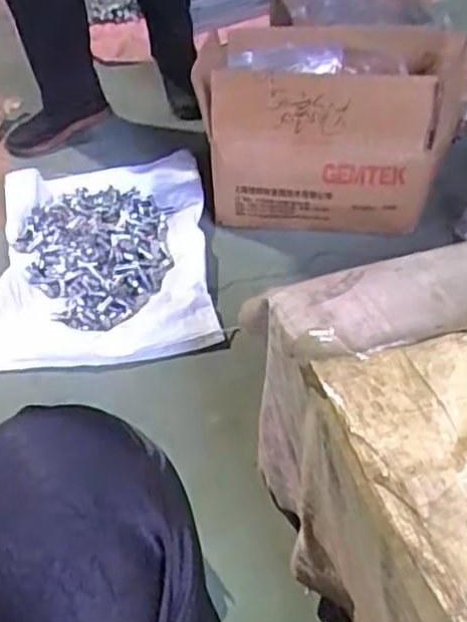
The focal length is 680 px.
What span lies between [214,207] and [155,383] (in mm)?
364

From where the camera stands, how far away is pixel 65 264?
109.2 centimetres

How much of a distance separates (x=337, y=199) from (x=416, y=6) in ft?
1.465

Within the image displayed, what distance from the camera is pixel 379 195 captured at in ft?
3.657

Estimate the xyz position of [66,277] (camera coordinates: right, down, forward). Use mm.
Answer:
(-267, -54, 1079)

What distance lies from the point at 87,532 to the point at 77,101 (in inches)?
54.46

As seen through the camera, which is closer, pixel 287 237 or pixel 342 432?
pixel 342 432

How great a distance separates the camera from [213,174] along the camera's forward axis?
112.5 cm

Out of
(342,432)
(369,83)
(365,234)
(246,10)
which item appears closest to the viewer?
(342,432)

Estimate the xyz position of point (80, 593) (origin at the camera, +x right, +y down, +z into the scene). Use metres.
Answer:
(-0.066, 0.122, 0.291)

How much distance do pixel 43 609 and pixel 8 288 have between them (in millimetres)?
860

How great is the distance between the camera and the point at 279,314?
0.582m

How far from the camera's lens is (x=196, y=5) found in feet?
6.979

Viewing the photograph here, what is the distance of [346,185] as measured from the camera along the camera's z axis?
1.105 meters

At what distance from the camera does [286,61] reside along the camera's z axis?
46.19 inches

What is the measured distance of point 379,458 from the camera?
0.427m

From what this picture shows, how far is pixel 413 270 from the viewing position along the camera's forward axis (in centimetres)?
59.4

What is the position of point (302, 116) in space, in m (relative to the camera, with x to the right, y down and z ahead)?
(0.108, -0.302, 1.059)

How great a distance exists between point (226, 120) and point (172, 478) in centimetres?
82.8

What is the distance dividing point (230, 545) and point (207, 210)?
614 mm

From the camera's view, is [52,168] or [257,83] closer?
[257,83]

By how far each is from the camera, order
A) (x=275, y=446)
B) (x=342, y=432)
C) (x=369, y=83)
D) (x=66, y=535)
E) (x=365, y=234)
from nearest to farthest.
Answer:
1. (x=66, y=535)
2. (x=342, y=432)
3. (x=275, y=446)
4. (x=369, y=83)
5. (x=365, y=234)
